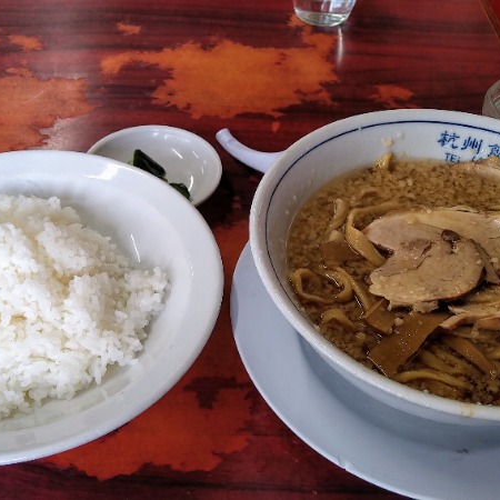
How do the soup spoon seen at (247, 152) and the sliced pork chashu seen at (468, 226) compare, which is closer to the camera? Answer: The sliced pork chashu.
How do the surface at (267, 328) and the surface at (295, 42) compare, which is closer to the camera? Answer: The surface at (267, 328).
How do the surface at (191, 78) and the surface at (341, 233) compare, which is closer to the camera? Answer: The surface at (341, 233).
